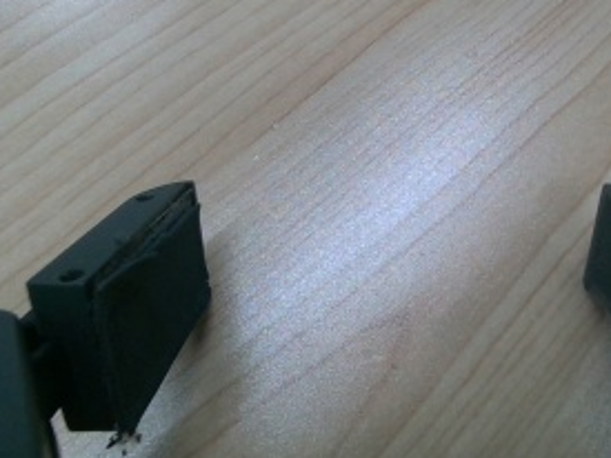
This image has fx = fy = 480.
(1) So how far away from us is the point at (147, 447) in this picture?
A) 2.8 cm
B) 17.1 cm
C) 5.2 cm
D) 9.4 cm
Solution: D)
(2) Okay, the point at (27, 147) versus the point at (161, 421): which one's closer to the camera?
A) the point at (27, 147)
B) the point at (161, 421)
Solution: B)
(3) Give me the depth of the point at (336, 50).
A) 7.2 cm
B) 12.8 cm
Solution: B)
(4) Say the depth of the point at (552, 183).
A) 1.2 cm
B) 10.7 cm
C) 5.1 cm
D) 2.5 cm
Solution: B)
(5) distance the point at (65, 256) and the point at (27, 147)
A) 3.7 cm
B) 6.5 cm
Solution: B)
